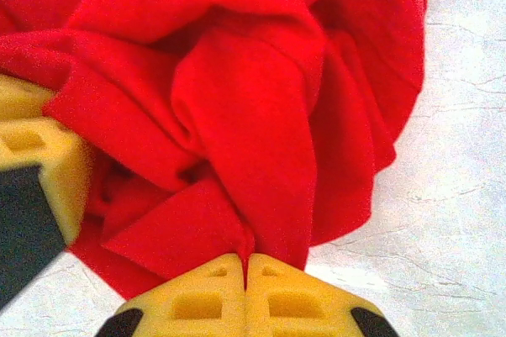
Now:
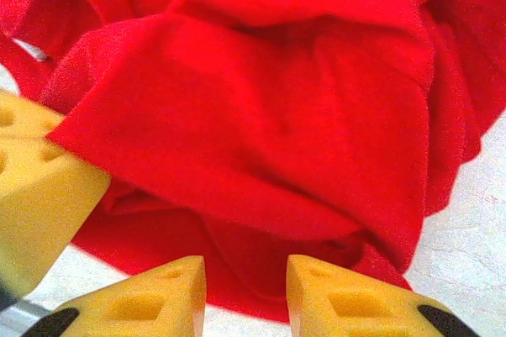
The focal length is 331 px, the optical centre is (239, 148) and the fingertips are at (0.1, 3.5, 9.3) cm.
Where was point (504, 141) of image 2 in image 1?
[422, 139]
